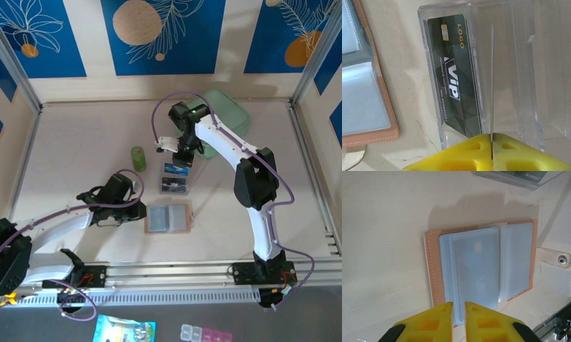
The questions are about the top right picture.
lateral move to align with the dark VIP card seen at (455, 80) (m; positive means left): 0.024
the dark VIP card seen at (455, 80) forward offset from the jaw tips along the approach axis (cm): 6.7
